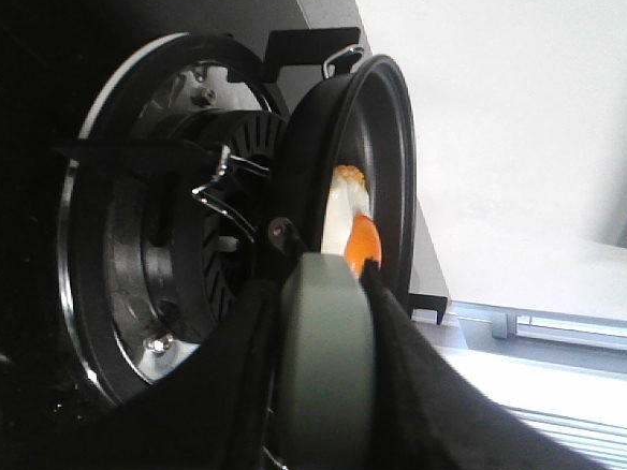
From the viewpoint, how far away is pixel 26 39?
0.548 ft

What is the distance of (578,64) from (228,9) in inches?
13.22

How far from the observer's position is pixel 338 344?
0.094m

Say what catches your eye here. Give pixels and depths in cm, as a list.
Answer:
- egg (347,201): 24.1 cm
- handle (319,366): 9.3 cm

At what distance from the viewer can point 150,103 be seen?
20.5cm

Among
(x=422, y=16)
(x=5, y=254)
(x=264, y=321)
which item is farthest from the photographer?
(x=422, y=16)

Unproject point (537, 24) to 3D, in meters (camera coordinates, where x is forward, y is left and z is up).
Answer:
(0.426, -0.185, 0.174)

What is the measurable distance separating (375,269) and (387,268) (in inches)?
6.89

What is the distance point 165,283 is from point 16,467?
75 millimetres

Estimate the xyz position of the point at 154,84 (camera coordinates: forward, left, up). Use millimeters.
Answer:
(205, 62, 59)

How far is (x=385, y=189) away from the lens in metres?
0.293

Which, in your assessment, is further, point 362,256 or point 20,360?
point 362,256

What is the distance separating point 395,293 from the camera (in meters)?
0.306

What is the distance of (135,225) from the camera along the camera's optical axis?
202 millimetres

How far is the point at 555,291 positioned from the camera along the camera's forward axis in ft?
3.300

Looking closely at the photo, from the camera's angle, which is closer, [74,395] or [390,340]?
[390,340]

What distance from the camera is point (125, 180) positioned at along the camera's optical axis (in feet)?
0.631

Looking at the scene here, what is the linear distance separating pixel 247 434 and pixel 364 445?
0.92 inches
